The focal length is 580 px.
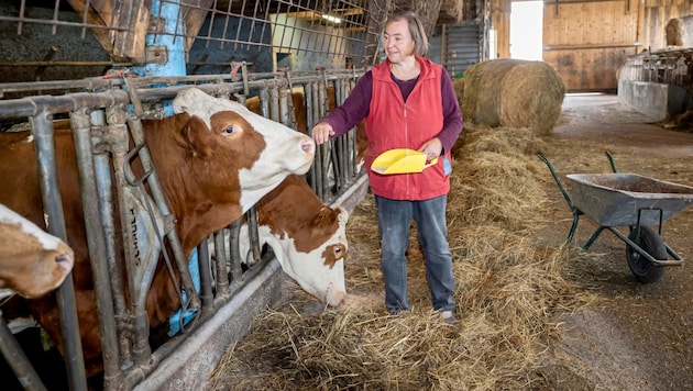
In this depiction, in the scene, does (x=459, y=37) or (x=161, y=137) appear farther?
(x=459, y=37)

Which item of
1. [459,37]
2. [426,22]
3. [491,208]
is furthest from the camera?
[459,37]

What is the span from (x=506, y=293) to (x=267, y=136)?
1886mm

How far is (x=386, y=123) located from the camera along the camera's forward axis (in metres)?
3.00

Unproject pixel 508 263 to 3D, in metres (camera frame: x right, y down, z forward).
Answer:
(1.14, 0.48, 4.08)

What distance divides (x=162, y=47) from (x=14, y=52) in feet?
13.9

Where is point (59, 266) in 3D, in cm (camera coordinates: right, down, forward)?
(-61, 15, 124)

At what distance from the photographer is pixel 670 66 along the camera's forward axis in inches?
512

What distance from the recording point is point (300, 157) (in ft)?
7.55

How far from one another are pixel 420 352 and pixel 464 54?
17648 millimetres

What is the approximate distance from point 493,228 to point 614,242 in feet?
3.03

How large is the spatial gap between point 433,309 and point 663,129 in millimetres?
10237

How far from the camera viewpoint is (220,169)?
2365 mm

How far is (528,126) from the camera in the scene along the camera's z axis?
10.8 m

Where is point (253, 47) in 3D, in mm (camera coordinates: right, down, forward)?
(-1287, -2049, 8016)

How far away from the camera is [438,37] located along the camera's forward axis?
63.2 ft

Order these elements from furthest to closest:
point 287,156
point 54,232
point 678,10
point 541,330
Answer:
point 678,10
point 541,330
point 287,156
point 54,232

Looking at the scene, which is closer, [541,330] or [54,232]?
[54,232]

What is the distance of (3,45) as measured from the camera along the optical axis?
5832mm

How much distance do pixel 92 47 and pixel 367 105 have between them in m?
4.82

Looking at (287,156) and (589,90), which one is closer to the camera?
(287,156)

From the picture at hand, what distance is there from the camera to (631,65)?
17.8 m

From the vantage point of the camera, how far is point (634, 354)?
2883 mm
